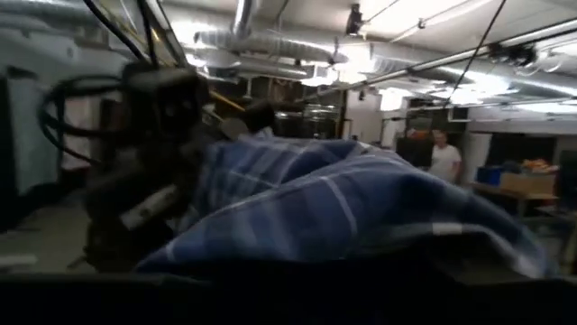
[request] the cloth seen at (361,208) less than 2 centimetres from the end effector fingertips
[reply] Nope.
